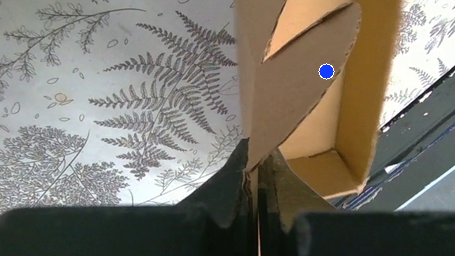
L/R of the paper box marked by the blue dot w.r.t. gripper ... right
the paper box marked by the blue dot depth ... 9.8 cm
